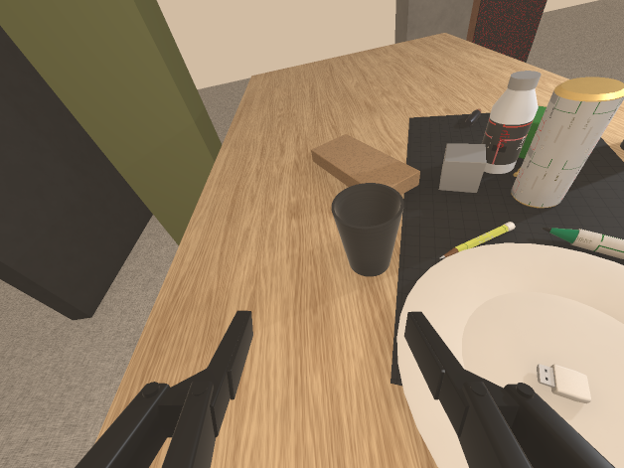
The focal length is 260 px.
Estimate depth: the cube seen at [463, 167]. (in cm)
34.5 centimeters
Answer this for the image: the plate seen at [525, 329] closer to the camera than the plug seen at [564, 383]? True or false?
false
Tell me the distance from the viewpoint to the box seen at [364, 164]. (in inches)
16.6 inches
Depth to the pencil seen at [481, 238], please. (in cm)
29.8 centimeters
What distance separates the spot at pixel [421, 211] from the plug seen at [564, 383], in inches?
8.8 inches
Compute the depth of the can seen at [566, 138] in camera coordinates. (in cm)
26.2 centimeters
